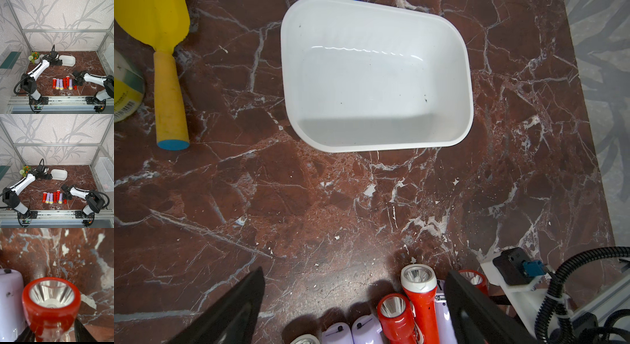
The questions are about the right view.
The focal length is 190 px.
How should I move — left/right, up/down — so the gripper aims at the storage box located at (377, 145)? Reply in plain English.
2.7 centimetres to the right and 1.3 centimetres up to line up with the storage box located at (377, 145).
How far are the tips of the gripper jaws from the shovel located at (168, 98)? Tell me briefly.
Looks like 25.3 centimetres.
